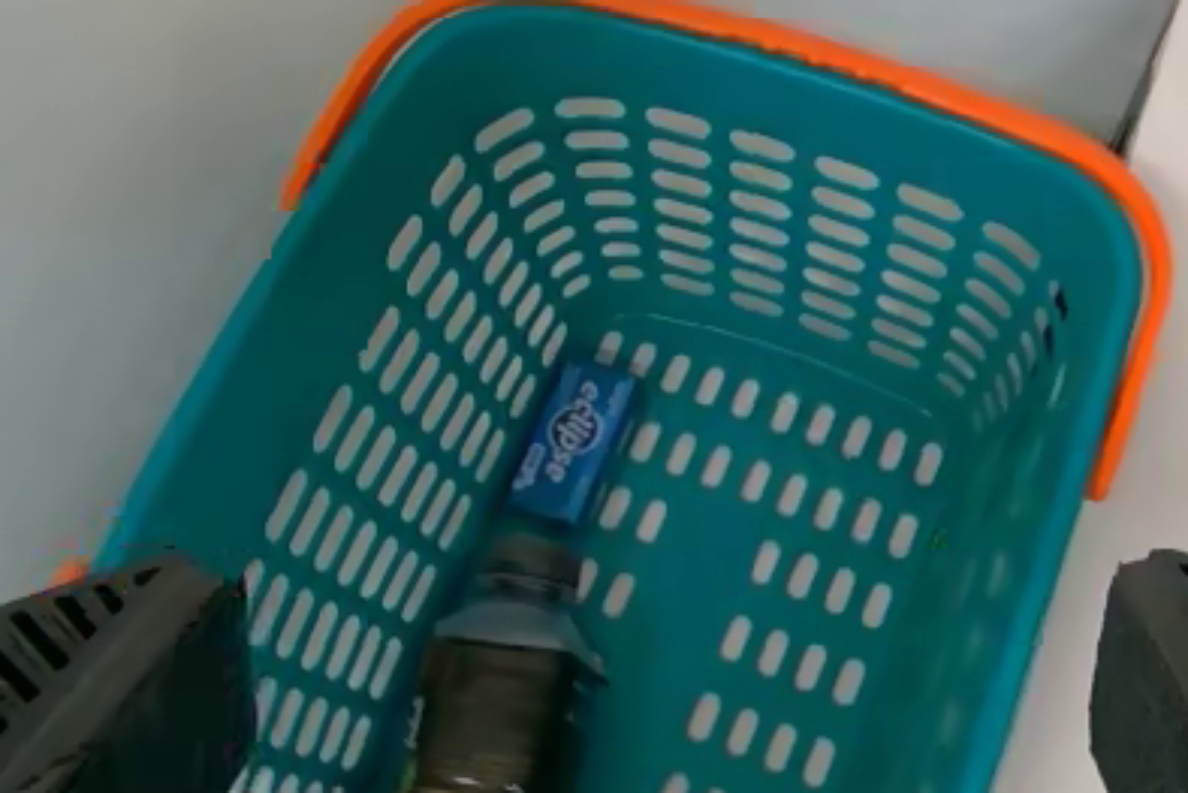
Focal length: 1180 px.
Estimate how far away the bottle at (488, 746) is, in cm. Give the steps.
Actual size ≈ 6.3 cm
Edge pixels: (415, 728), (573, 768)
Size in pixels = sqrt((573 - 415)^2 + (768 - 728)^2) = 163 px
Distance = focal length * actual size / size in pixels = 1180 * 6.3 / 163 = 45.6 cm
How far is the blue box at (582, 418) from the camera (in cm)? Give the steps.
Actual size ≈ 7.6 cm
Edge pixels: (544, 516), (603, 365)
Size in pixels = sqrt((603 - 544)^2 + (516 - 365)^2) = 162 px
Distance = focal length * actual size / size in pixels = 1180 * 7.6 / 162 = 55.4 cm
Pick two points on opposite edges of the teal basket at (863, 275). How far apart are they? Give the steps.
Actual size ≈ 25.3 cm
Edge pixels: (143, 475), (990, 773)
Size in pixels = sqrt((990 - 143)^2 + (773 - 475)^2) = 898 px
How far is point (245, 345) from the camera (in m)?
0.354
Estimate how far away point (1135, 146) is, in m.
0.442
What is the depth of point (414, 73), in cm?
39.1
